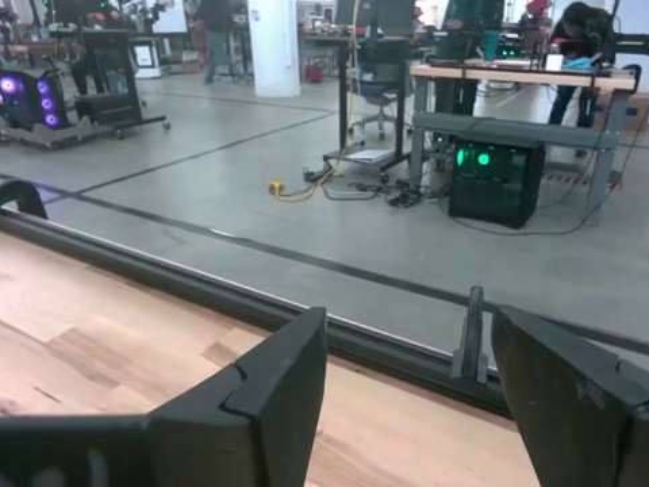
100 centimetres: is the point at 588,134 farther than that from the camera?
yes
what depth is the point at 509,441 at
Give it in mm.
about 254 millimetres
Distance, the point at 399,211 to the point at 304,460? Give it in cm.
about 272.8 centimetres
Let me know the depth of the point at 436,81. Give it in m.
about 2.834 metres
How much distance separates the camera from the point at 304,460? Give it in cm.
about 8.8 centimetres
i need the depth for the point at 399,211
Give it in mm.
about 2761 millimetres
